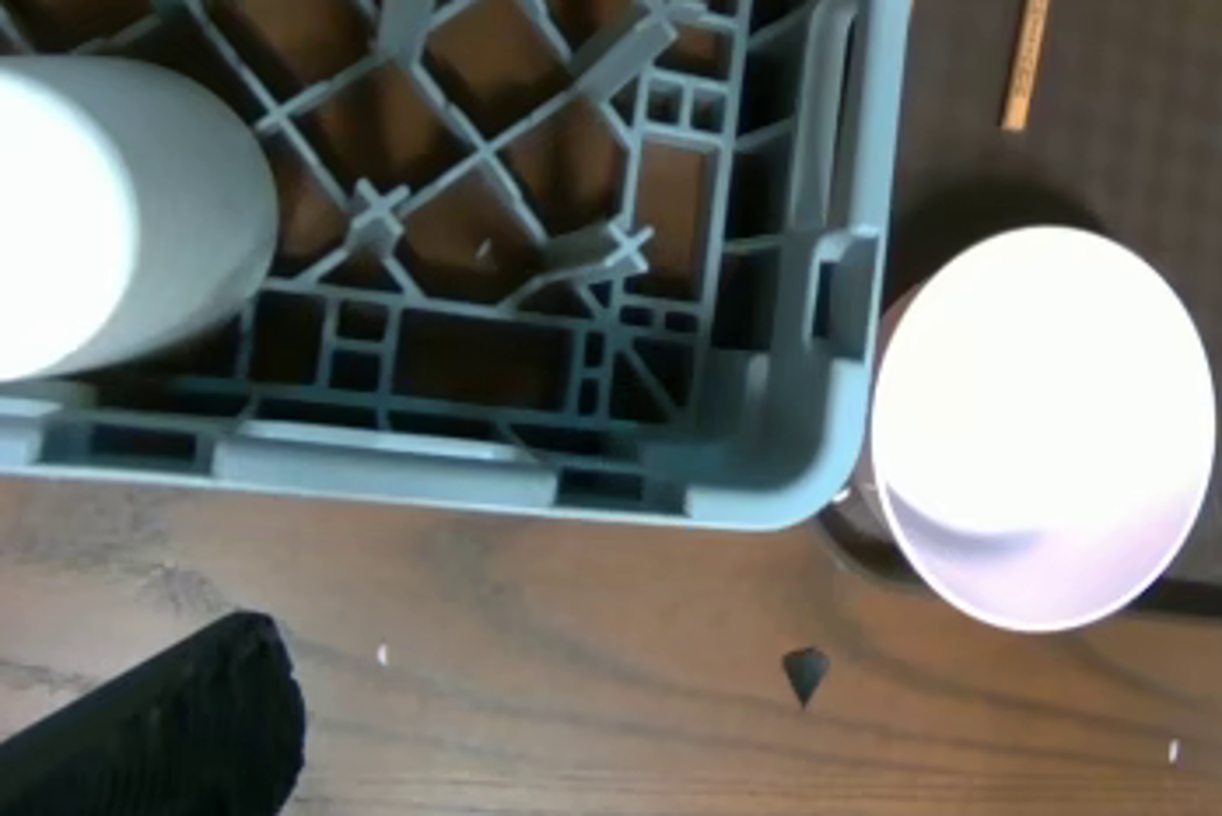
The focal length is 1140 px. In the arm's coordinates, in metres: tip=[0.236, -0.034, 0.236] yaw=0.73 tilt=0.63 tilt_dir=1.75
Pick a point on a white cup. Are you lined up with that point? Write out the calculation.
White cup: at (22, 194)
Where the gripper would land if lowered straight down: (490, 492)
Error right in the image ≈ -0.084 m
Error up in the image ≈ 0.055 m
Image right, in the arm's axes = (cos(yaw), sin(yaw)) = (cos(0.73), sin(0.73)) = (0.745, 0.667)
Image up, in the arm's axes = (-sin(yaw), cos(yaw)) = (-0.667, 0.745)
Move = error right * image right + error up * image up = -0.084 * (0.745, 0.667) + 0.055 * (-0.667, 0.745) = (-0.099, -0.015) m
New position = tip + move = (0.236, -0.034) + (-0.099, -0.015) = (0.137, -0.049) m
Length of the move = sqrt((-0.099)^2 + (-0.015)^2) = 0.100 m
Lined up (within 0.02 m)? 0.100 >= 0.02, so no
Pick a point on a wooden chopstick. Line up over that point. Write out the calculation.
Wooden chopstick: at (1034, 22)
Where the gripper would land if lowered straight down: (490, 492)
Error right in the image ≈ 0.192 m
Error up in the image ≈ 0.145 m
Image right, in the arm's axes = (cos(yaw), sin(yaw)) = (cos(0.73), sin(0.73)) = (0.745, 0.667)
Image up, in the arm's axes = (-sin(yaw), cos(yaw)) = (-0.667, 0.745)
Move = error right * image right + error up * image up = 0.192 * (0.745, 0.667) + 0.145 * (-0.667, 0.745) = (0.046, 0.236) m
New position = tip + move = (0.236, -0.034) + (0.046, 0.236) = (0.282, 0.202) m
Length of the move = sqrt(0.046^2 + 0.236^2) = 0.240 m
Lined up before moving (within 0.02 m)? 0.240 >= 0.02, so no
